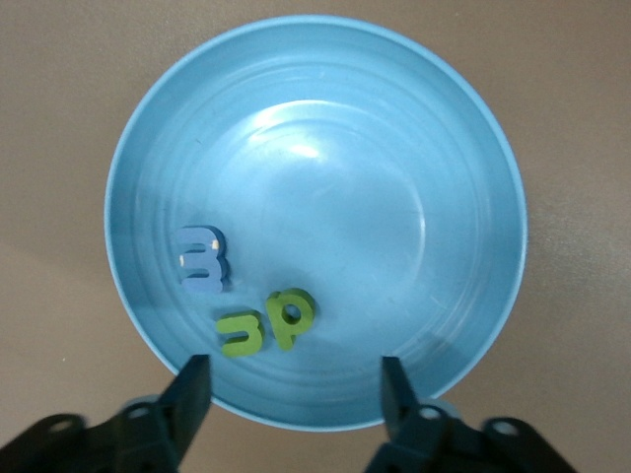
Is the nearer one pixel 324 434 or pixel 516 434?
pixel 516 434

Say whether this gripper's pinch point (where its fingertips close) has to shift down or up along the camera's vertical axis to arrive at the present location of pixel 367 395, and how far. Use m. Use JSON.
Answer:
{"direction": "down", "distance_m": 0.022}

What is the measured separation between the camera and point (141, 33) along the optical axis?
192 mm

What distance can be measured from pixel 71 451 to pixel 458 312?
168 millimetres

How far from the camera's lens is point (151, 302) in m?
0.204

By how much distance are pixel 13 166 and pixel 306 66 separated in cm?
17.6

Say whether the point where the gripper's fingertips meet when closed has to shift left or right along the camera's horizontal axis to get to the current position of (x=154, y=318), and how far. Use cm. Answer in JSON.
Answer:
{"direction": "left", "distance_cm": 7.8}

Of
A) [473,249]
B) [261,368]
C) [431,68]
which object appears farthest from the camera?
[261,368]

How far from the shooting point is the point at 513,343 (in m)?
0.207

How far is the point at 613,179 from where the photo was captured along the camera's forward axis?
183 mm

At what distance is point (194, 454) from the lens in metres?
0.247

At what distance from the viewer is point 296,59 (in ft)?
0.570

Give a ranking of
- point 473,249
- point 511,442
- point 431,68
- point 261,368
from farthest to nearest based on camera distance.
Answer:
1. point 261,368
2. point 473,249
3. point 431,68
4. point 511,442

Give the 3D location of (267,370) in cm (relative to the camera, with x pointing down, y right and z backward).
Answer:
(7.3, -2.9, -21.6)

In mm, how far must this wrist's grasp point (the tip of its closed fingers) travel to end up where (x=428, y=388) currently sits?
75

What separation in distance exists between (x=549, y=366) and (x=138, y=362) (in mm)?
240

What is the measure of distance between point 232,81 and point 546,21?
0.146 metres

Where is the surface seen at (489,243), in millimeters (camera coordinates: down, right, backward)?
(2, 82, -183)

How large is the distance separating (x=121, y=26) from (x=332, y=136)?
0.397 ft

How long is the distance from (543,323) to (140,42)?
256mm

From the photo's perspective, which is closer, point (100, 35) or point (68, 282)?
point (100, 35)

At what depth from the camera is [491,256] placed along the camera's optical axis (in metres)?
0.183

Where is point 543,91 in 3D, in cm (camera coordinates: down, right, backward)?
(-7.0, 10.6, -17.8)

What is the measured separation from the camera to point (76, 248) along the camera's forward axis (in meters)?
0.222

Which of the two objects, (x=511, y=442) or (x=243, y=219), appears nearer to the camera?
(x=511, y=442)

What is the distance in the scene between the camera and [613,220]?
0.615ft

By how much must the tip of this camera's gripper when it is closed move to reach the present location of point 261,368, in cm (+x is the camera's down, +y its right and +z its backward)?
(1.0, -2.2, -5.1)
